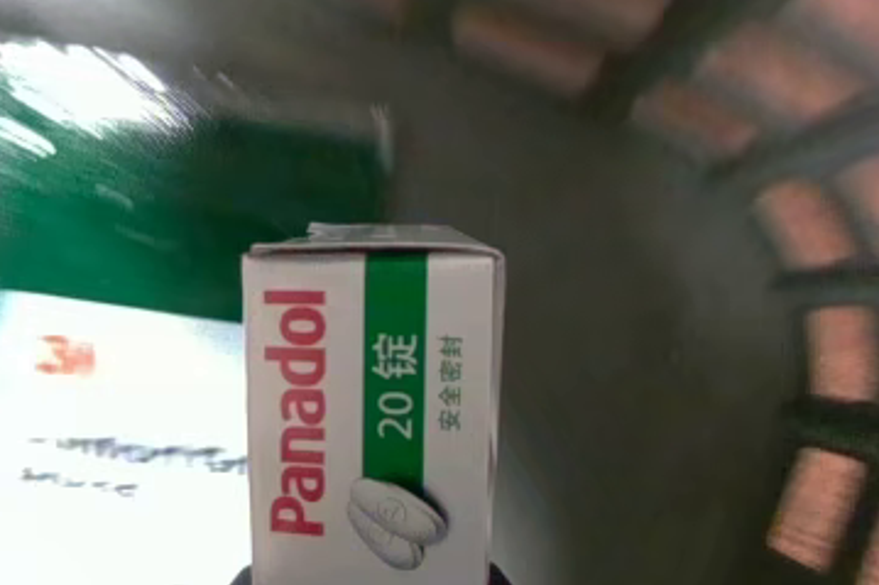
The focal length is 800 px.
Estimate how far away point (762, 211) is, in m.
0.151
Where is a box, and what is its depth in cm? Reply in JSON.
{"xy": [375, 299], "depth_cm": 6.7}
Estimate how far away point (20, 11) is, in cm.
14.8
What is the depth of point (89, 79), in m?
0.149
